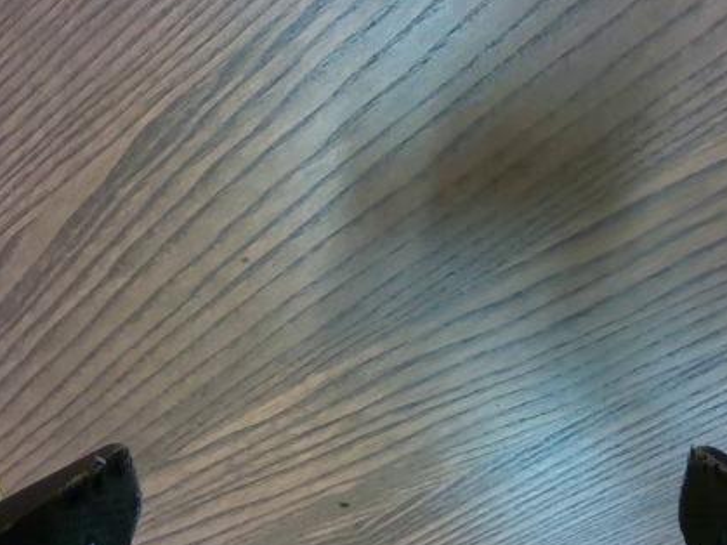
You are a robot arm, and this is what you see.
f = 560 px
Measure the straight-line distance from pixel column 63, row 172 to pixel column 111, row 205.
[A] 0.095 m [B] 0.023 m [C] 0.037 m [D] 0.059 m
[B]
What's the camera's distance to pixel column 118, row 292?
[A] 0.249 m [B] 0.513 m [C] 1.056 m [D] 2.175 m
[A]
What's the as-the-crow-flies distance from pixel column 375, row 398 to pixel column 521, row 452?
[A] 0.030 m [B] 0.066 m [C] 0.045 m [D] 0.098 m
[B]
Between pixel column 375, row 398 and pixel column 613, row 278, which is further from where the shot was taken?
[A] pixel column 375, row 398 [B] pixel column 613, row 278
[A]
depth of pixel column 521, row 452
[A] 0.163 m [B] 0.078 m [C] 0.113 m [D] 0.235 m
[D]
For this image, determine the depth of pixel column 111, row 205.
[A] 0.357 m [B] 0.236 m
[B]
